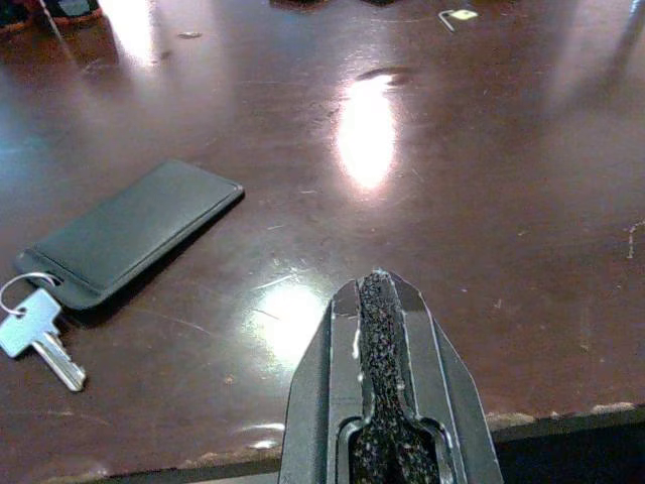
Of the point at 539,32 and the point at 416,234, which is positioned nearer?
the point at 416,234

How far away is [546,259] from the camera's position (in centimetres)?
17.0

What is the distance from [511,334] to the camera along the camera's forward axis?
0.147 metres

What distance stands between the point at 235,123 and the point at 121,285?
0.144m

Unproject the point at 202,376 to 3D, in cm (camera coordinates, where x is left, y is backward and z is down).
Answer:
(4.3, -14.3, 4.7)

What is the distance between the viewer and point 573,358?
0.141 metres

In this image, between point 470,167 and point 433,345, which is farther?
point 470,167

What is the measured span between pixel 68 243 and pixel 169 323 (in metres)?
0.077

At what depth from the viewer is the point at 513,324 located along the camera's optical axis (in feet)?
0.493

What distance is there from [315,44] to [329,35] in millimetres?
25

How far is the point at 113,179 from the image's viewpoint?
0.778 ft

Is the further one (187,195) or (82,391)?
(187,195)

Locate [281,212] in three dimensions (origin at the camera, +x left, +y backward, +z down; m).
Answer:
(0.022, -0.204, -0.015)

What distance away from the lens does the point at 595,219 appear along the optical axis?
18.3cm

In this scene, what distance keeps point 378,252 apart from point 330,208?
0.038 meters

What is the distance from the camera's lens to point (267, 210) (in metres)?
0.206

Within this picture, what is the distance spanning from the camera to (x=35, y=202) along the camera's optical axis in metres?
0.228

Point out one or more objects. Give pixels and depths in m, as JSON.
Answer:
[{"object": "flat black rectangular key fob", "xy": [127, 232], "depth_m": 0.196}, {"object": "small silver key", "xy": [35, 328], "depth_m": 0.160}]
